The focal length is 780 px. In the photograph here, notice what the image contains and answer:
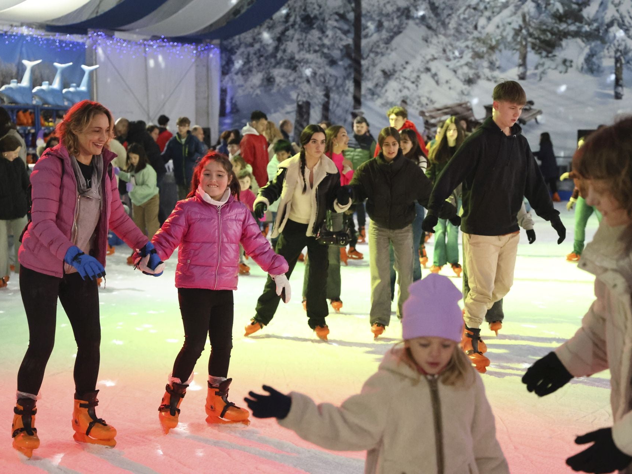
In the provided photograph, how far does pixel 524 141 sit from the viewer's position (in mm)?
4581

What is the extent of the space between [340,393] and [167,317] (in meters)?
2.22

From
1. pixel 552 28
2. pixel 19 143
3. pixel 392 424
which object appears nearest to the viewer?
pixel 392 424

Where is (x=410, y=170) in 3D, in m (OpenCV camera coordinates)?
(0.65, -0.45, 5.33)

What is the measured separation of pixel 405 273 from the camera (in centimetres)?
541

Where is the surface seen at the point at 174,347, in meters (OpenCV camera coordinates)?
(-0.92, 0.71, 5.05)

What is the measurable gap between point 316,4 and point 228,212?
15199 mm

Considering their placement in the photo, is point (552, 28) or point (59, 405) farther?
point (552, 28)

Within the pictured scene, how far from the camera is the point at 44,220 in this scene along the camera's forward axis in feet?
10.3

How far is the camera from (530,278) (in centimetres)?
771

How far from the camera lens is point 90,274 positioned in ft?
9.82

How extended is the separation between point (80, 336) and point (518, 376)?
2477 mm

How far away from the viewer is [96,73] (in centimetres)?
1440

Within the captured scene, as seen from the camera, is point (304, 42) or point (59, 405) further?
point (304, 42)

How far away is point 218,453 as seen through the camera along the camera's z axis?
3297 millimetres

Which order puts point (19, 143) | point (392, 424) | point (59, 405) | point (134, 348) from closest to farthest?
point (392, 424) → point (59, 405) → point (134, 348) → point (19, 143)

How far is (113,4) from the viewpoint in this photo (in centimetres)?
1277

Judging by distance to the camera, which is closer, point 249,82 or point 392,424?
point 392,424

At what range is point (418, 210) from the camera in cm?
714

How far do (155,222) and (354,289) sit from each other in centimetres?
271

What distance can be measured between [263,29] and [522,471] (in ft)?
53.0

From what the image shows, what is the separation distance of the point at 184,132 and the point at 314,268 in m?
5.48

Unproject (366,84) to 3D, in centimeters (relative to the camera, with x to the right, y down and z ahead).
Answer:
(116, -349, 1783)
